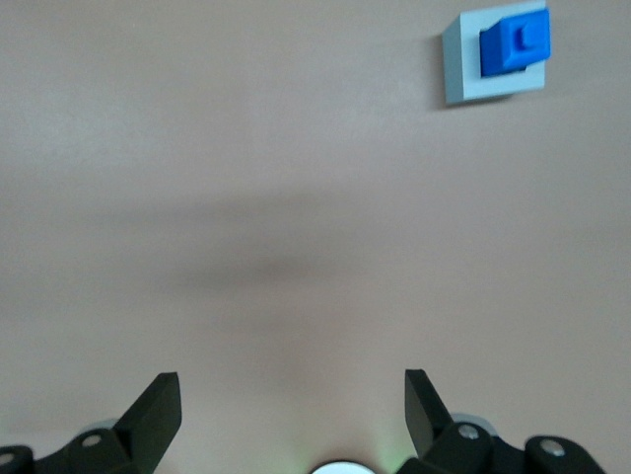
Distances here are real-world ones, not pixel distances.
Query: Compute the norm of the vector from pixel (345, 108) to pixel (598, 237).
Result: around 41.1 cm
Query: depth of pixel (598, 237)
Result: around 54.6 cm
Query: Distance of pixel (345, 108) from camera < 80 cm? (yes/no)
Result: yes
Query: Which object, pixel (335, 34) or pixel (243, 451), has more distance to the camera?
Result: pixel (243, 451)
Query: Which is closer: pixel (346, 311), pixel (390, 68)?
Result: pixel (390, 68)
